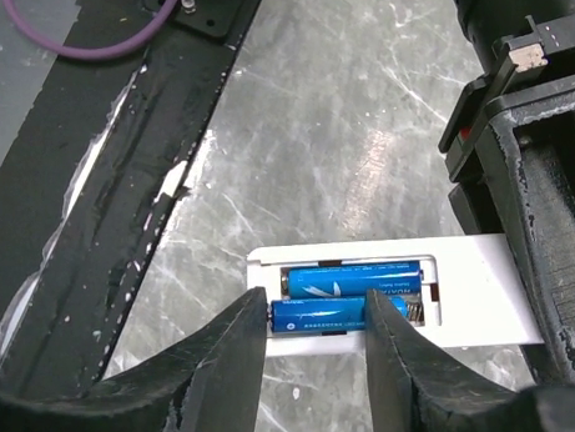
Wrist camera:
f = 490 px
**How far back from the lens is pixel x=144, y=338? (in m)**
0.357 m

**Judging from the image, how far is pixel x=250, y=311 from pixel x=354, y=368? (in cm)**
27.0 cm

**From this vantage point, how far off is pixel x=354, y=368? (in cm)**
37.0 cm

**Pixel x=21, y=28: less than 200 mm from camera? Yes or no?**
no

